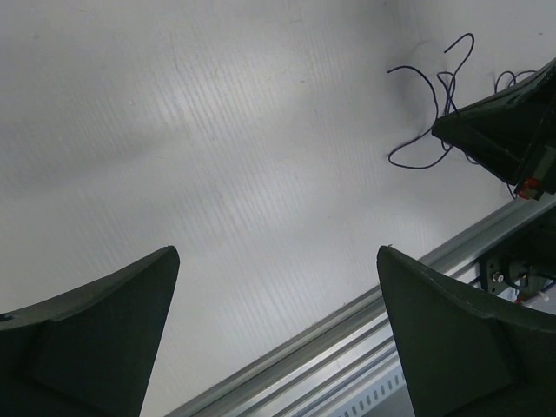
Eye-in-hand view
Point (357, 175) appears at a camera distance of 0.319 meters.
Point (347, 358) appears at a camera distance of 0.384 meters.
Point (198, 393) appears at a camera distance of 0.317 meters.
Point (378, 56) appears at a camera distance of 0.292 meters.
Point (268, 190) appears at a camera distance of 0.287 meters.
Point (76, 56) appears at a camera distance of 0.209 meters.
